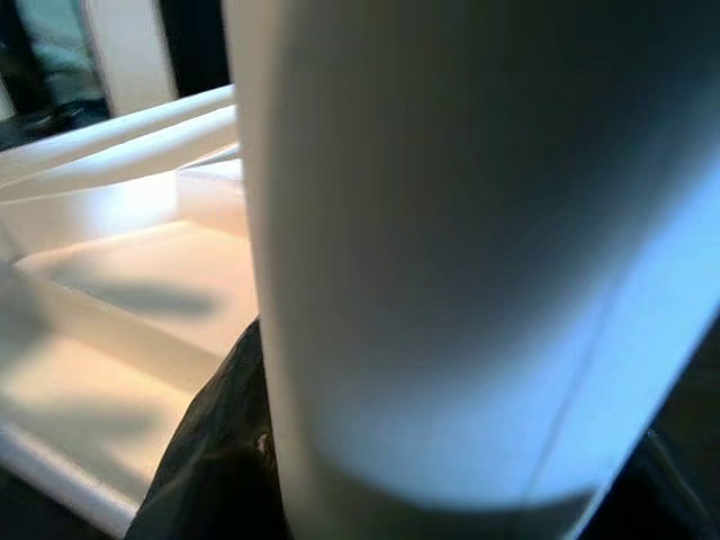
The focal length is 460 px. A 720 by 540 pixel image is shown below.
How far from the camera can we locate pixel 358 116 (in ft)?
0.158

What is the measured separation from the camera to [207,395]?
66 millimetres

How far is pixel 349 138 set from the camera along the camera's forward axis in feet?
0.162

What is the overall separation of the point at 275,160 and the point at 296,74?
1.1 centimetres

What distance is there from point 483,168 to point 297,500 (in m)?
0.049

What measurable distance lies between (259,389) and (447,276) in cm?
3.3

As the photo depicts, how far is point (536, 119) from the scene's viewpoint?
4.3 centimetres

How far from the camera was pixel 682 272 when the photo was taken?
0.049 m

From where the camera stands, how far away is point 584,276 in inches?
1.90

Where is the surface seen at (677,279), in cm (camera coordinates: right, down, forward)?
(3.5, 0.2, 5.0)

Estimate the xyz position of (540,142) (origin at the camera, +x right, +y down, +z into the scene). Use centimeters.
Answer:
(1.7, -1.2, 4.3)

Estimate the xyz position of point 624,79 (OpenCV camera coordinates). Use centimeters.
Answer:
(2.3, -1.6, 4.0)

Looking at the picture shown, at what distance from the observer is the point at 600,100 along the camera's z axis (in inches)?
1.62

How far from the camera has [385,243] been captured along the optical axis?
0.051 metres

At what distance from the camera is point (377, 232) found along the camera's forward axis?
0.051m

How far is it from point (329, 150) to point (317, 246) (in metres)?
0.012
